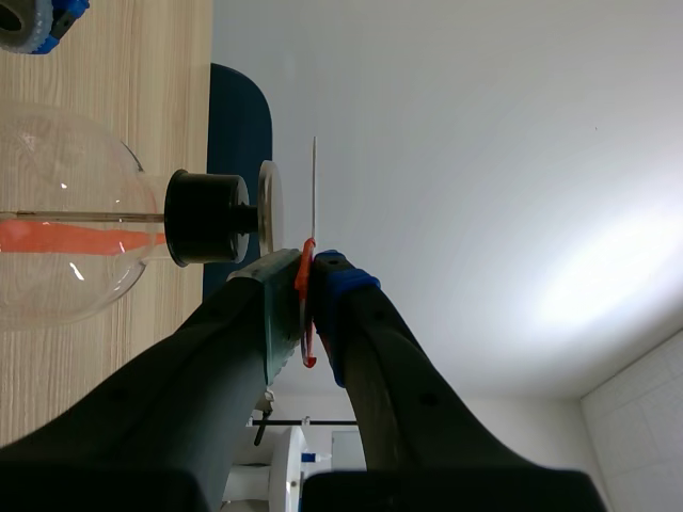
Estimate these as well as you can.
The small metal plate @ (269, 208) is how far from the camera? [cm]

15.7

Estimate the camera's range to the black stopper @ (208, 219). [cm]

16.1

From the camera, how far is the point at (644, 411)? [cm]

215.2

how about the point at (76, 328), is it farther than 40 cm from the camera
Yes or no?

no

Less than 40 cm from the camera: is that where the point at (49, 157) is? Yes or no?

yes

